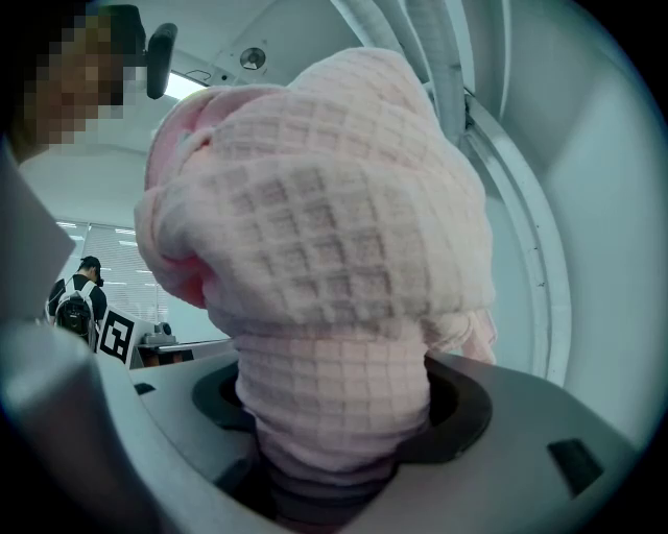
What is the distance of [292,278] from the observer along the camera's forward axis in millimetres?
64

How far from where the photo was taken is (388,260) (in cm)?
6.2

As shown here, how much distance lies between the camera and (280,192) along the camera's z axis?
0.059m

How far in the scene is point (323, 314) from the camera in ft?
0.223

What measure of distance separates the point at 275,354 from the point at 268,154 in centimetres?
9.1

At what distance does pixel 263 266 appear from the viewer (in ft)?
0.208

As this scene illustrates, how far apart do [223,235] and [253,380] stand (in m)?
0.069

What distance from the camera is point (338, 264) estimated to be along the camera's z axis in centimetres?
6.3

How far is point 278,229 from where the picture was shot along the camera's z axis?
0.205 ft

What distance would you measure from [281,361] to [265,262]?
1.73 inches

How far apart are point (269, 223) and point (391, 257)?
0.052 m

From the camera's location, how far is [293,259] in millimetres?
63

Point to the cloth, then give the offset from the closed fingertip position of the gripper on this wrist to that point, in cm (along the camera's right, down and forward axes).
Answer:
(324,272), offset (0.2, -5.0, -4.3)

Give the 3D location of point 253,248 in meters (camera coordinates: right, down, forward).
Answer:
(-0.035, -0.007, 0.062)

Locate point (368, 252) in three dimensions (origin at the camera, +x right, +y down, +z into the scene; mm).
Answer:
(13, -5, 61)
